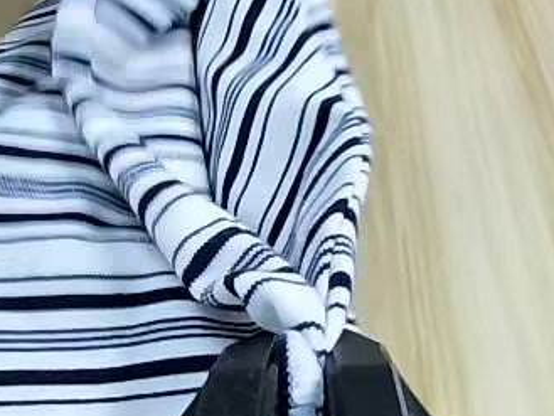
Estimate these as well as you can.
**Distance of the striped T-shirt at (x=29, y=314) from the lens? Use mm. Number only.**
130

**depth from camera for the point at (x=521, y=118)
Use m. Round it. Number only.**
0.39

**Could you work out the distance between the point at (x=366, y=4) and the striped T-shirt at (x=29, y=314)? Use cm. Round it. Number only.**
34

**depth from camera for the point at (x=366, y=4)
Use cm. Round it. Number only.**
39

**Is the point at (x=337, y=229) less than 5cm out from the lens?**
No

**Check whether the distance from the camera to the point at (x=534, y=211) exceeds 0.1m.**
Yes

